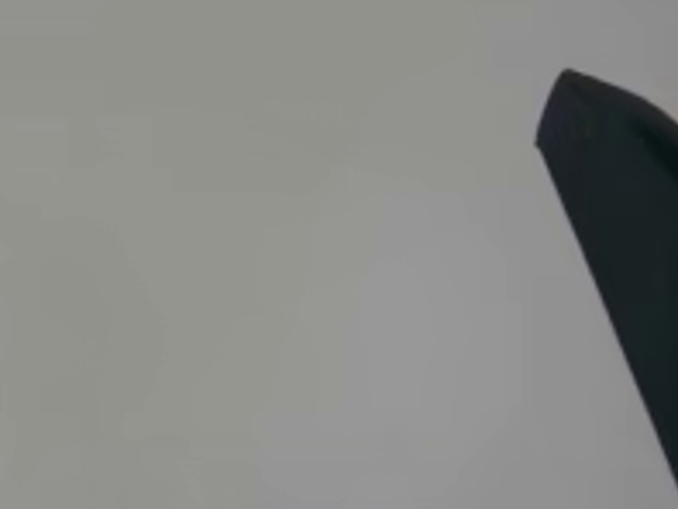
Prompt: Is pixel (277, 441) at less than 60 cm from the camera?
Options: No | Yes
Response: Yes

Prompt: Is pixel (473, 197) less than 10 cm from the camera?
Options: No | Yes
Response: No

Prompt: Please tell me whether pixel (91, 232) or pixel (49, 1) is farther from the camera.
Options: pixel (49, 1) | pixel (91, 232)
Response: pixel (49, 1)

Prompt: Could you work out the distance between pixel (91, 232) and pixel (473, 197)?
Options: 3.8 cm | 10.4 cm | 6.3 cm | 2.3 cm
Response: 10.4 cm

Prompt: Estimate the distance that separates pixel (98, 221) and pixel (566, 311).
Options: 52.4 cm | 11.9 cm | 19.5 cm | 31.9 cm
Response: 11.9 cm

Prompt: Checking: how far is pixel (566, 311) from my camera right now?
Options: 17.5 cm | 30.2 cm
Response: 30.2 cm

Prompt: Work out how far pixel (49, 1) is from pixel (590, 294).
Options: 5.7 cm | 33.5 cm | 18.5 cm | 10.2 cm
Response: 18.5 cm

